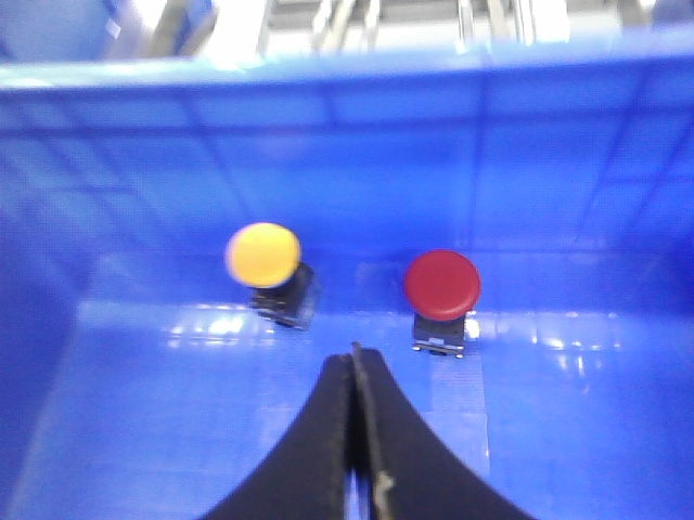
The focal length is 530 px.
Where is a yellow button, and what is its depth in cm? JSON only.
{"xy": [264, 251], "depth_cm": 29.7}
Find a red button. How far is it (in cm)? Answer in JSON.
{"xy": [441, 281], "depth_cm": 27.6}
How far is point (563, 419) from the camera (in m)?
0.308
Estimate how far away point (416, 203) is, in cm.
31.6
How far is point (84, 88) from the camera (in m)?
0.258
